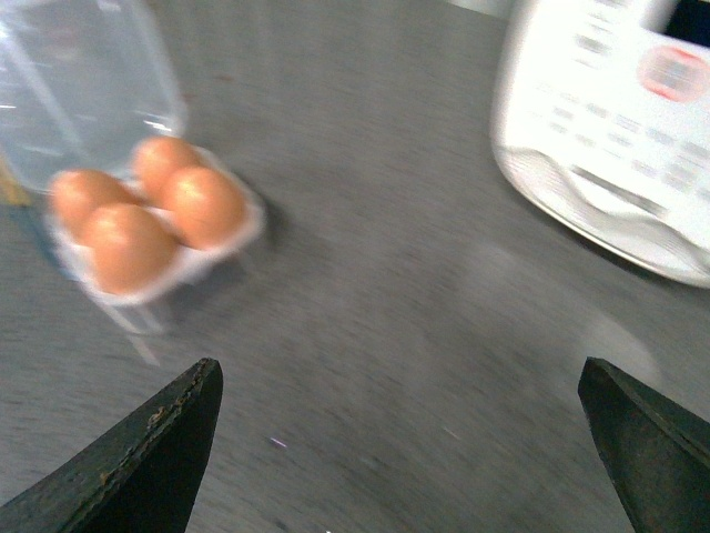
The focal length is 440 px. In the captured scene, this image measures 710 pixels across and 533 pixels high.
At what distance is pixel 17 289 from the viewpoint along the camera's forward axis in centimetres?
27.2

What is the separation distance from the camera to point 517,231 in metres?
0.279

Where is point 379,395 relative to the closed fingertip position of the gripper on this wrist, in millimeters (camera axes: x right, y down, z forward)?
(4, 37, 114)

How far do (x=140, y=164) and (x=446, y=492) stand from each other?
0.236 m

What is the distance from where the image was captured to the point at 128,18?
0.760 ft

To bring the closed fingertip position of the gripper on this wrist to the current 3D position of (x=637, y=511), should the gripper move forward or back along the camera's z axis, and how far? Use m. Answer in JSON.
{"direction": "back", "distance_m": 0.017}

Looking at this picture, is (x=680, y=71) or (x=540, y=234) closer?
(x=680, y=71)

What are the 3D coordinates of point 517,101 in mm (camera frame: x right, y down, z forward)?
(86, -91, 235)

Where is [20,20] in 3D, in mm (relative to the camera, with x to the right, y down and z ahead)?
(-158, -119, 207)

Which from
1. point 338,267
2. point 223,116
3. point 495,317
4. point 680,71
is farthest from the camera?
point 223,116

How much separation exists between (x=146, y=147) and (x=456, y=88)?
276mm

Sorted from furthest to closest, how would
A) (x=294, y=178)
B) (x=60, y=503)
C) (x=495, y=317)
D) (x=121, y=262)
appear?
1. (x=294, y=178)
2. (x=495, y=317)
3. (x=121, y=262)
4. (x=60, y=503)

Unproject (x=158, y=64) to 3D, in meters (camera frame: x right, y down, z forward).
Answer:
(-0.116, -0.121, 0.256)

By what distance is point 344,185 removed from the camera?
12.58 inches

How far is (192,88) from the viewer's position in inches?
16.97

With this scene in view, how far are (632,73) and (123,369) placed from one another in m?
0.278

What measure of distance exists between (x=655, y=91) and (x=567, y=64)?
0.132 ft

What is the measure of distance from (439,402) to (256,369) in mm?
93

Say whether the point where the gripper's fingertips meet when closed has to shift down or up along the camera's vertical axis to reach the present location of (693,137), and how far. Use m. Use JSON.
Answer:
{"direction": "up", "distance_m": 0.078}

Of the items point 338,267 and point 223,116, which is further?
point 223,116

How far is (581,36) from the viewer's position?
192 millimetres

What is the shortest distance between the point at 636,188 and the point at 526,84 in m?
0.075

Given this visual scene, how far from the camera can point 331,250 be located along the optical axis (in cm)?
27.8

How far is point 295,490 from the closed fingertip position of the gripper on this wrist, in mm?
118

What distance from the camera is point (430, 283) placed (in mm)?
257

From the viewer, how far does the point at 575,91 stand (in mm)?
207

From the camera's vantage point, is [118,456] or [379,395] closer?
[118,456]
